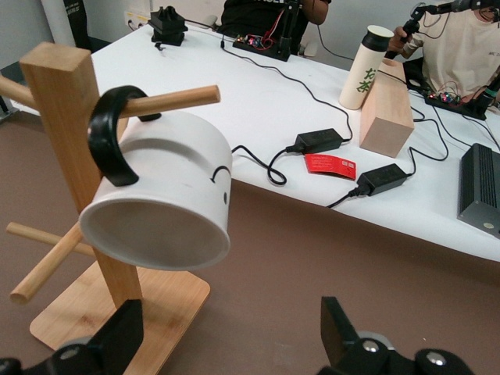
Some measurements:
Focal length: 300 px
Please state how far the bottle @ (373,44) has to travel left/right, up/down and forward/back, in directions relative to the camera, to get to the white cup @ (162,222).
Left 37.2 cm, down 39.2 cm, back 54.5 cm
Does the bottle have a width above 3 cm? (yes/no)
Yes
